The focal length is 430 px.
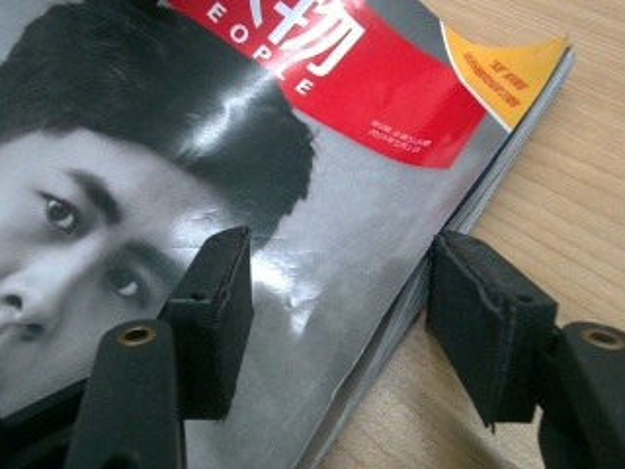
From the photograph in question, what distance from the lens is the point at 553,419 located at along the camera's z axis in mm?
65

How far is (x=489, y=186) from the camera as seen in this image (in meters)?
0.11

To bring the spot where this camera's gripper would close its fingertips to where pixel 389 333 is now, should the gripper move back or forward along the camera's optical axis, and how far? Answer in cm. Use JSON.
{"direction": "back", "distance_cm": 2.1}

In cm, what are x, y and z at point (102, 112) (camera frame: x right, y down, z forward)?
(-6.7, -3.9, 13.3)

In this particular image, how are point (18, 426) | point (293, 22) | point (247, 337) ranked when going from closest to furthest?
1. point (18, 426)
2. point (247, 337)
3. point (293, 22)

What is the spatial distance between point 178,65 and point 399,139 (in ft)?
0.27

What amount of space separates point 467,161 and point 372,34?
6.5 centimetres

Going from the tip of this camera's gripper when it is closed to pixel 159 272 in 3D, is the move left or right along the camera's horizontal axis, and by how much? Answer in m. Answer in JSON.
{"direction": "left", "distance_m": 0.042}

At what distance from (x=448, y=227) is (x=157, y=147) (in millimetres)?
83

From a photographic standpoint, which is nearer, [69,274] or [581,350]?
[581,350]

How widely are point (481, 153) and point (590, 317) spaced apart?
1.97 inches

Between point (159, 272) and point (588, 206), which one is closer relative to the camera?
point (159, 272)

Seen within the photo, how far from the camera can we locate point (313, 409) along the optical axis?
85 mm

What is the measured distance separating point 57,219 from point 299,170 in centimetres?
6.4

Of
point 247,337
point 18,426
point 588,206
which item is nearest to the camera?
point 18,426

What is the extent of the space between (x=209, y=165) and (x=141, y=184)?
0.02m

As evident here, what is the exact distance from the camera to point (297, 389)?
0.284 feet

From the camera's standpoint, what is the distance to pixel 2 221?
107 millimetres

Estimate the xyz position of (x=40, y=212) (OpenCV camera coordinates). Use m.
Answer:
(-0.071, -0.006, 0.108)

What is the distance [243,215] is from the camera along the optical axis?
4.19 inches

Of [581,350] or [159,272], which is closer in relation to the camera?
[581,350]

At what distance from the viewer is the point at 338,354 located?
0.296 feet

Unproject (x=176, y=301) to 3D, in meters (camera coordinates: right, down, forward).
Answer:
(-0.022, 0.011, 0.067)

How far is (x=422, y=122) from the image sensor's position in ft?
0.40

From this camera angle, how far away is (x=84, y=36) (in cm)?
15.7

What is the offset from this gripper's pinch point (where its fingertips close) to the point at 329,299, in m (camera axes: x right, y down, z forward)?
(-0.003, 0.006, -0.017)

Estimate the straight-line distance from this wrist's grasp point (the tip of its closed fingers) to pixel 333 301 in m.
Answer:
0.02
